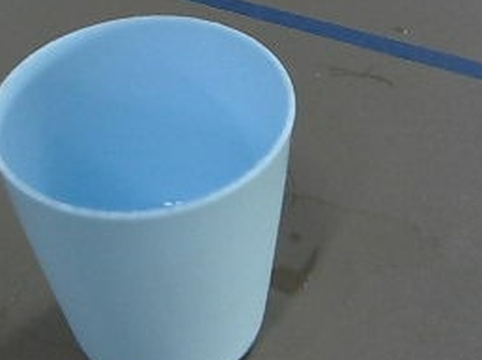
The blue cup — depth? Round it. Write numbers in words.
Twenty-five centimetres

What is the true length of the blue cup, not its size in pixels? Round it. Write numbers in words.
Ten centimetres

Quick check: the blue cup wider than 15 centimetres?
No

